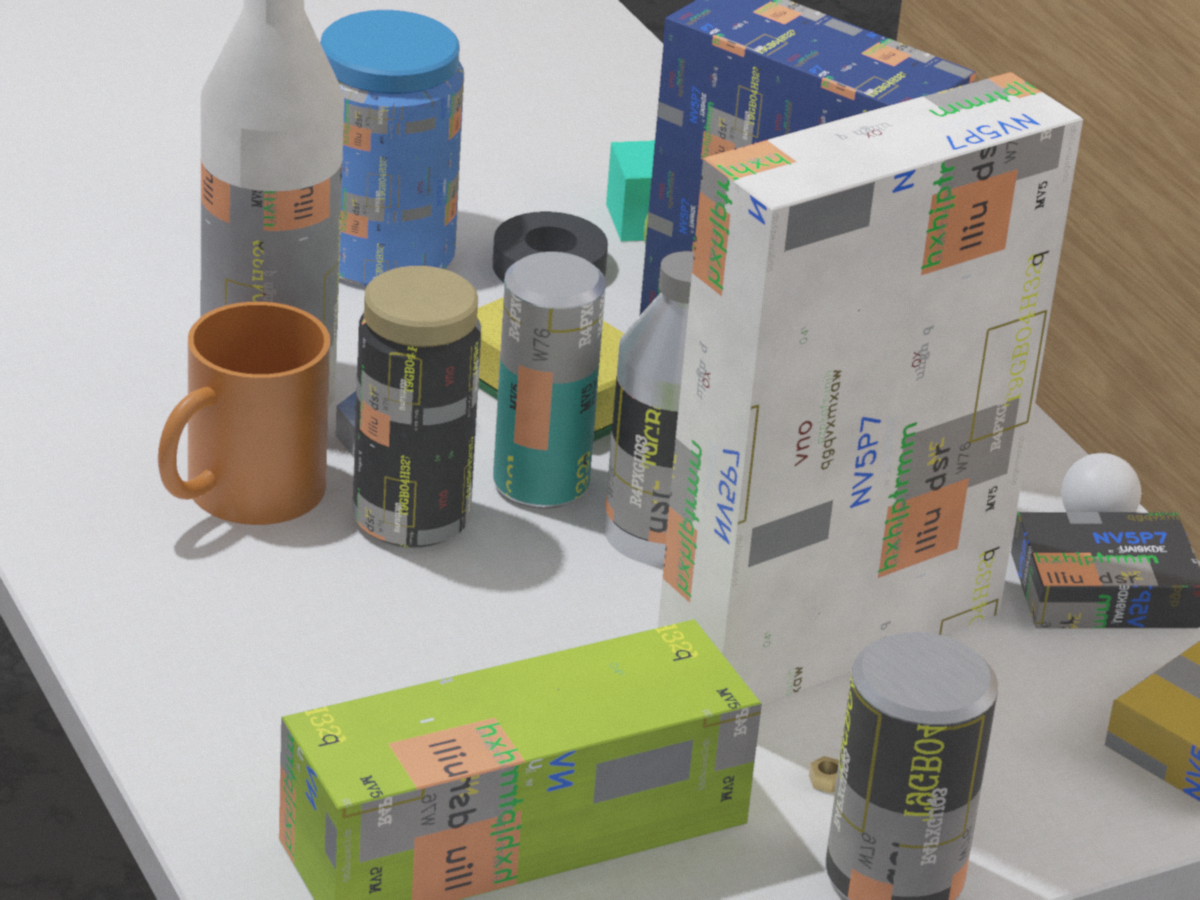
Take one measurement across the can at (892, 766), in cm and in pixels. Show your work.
Physical span ≈ 6.5 cm
Opposite edges: (839, 759), (982, 779)
Apparent span = √((982 − 839)² + (779 − 759)²) = 144 px
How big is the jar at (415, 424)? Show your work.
Physical span ≈ 14.9 cm
Opposite edges: (411, 547), (422, 266)
Apparent span = √((422 − 411)² + (547 − 266)²) = 281 px
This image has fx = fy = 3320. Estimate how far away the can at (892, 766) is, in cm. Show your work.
Distance = focal length × physical span ÷ apparent span = 3320 × 6.5 ÷ 144 = 149.9 cm
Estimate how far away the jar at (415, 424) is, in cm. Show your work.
Distance = focal length × physical span ÷ apparent span = 3320 × 14.9 ÷ 281 = 176.0 cm
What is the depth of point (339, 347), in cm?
191.1
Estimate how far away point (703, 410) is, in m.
1.576
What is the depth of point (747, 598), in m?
1.612
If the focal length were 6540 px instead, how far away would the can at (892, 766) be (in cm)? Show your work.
Distance = focal length × physical span ÷ apparent span = 6540 × 6.5 ÷ 144 = 295.2 cm
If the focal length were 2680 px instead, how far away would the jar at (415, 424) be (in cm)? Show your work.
Distance = focal length × physical span ÷ apparent span = 2680 × 14.9 ÷ 281 = 142.1 cm
